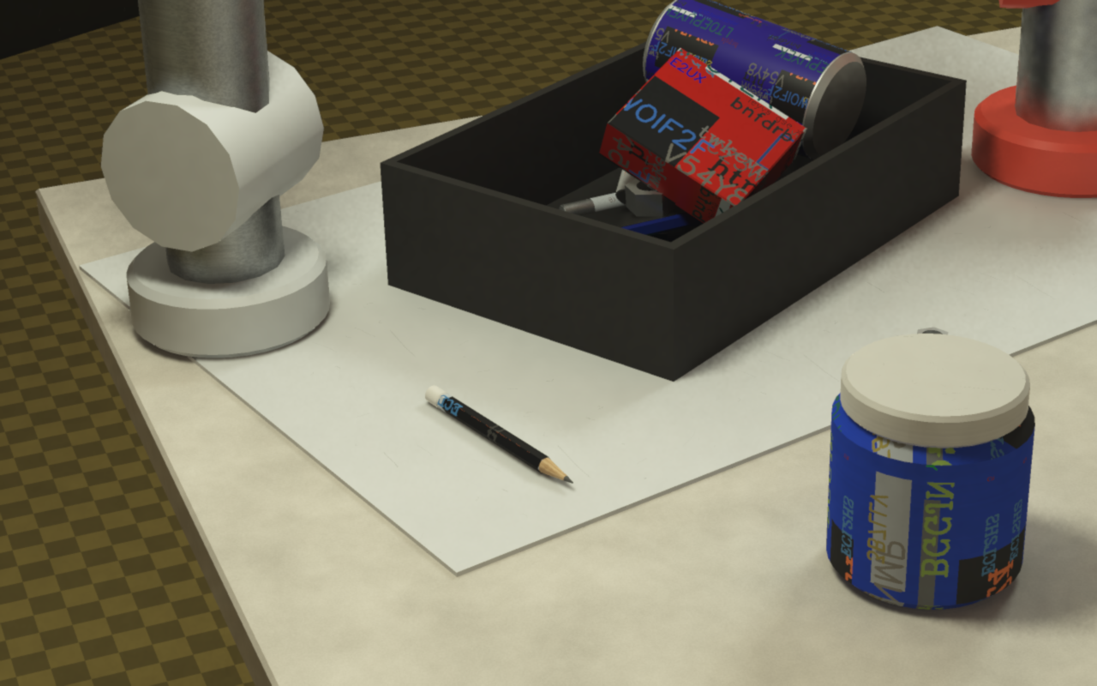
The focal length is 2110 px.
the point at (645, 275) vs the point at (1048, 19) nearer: the point at (645, 275)
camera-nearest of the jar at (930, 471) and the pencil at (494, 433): the jar
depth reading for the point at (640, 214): 117.3 centimeters
